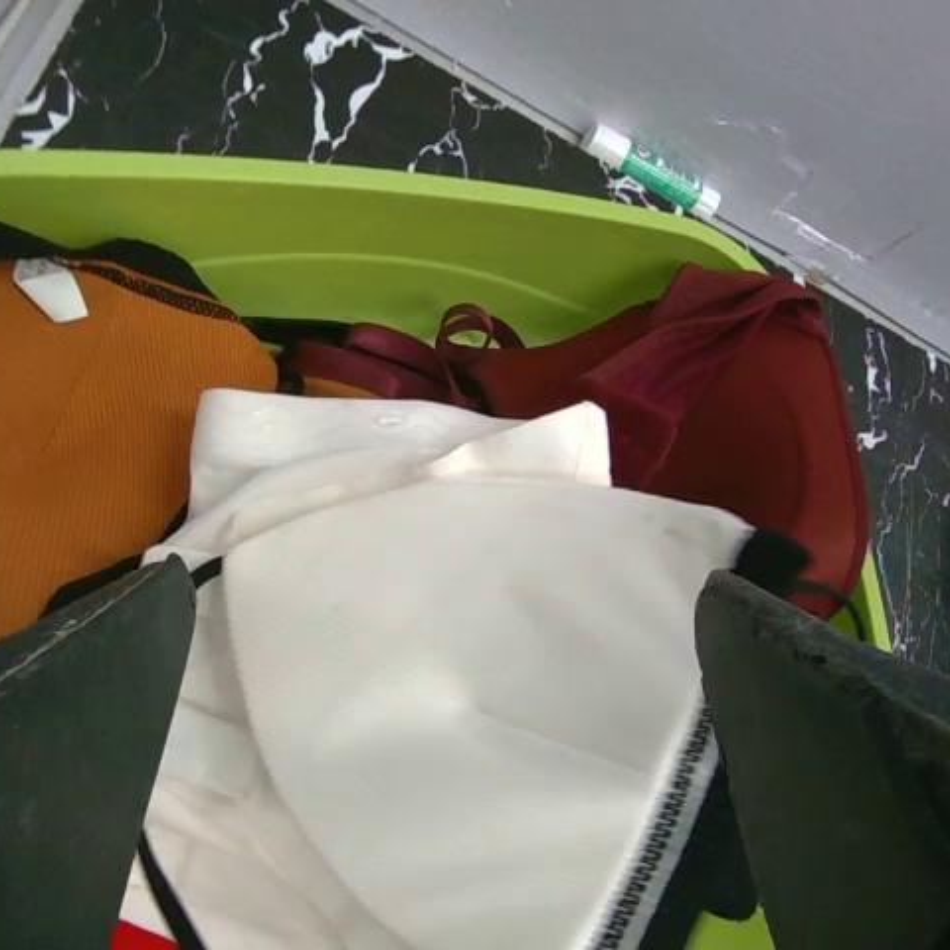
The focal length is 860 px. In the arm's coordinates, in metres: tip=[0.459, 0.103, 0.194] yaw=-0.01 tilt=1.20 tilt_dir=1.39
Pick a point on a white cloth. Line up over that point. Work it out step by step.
White cloth: at (444, 683)
Where the gripper would land: (303, 640)
Offset right in the image: about 0.033 m
Offset up in the image: about -0.011 m
Image right, in the arm's axes = (cos(yaw), sin(yaw)) = (cos(-0.01), sin(-0.01)) = (1.000, -0.010)
Image up, in the arm's axes = (-sin(yaw), cos(yaw)) = (0.010, 1.000)
Move = offset right * image right + offset up * image up = 0.033 * (1.000, -0.010) + (-0.011) * (0.010, 1.000) = (0.033, -0.011) m
Goal = tip + move = (0.459, 0.103) + (0.033, -0.011) = (0.492, 0.092) m
Length of the move = sqrt(0.033^2 + (-0.011)^2) = 0.035 m
Lined up already (within 0.02 m)? 0.035 >= 0.02, so no
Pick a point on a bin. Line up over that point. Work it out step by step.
Bin: at (321, 242)
Where the gripper would land: (303, 640)
Offset right in the image: about 0.009 m
Offset up in the image: about 0.146 m
Image right, in the arm's axes = (cos(yaw), sin(yaw)) = (cos(-0.01), sin(-0.01)) = (1.000, -0.010)
Image up, in the arm's axes = (-sin(yaw), cos(yaw)) = (0.010, 1.000)
Move = offset right * image right + offset up * image up = 0.009 * (1.000, -0.010) + 0.146 * (0.010, 1.000) = (0.010, 0.146) m
Goal = tip + move = (0.459, 0.103) + (0.010, 0.146) = (0.469, 0.249) m
Length of the move = sqrt(0.010^2 + 0.146^2) = 0.146 m
Lined up already (within 0.02 m)? 0.146 >= 0.02, so no
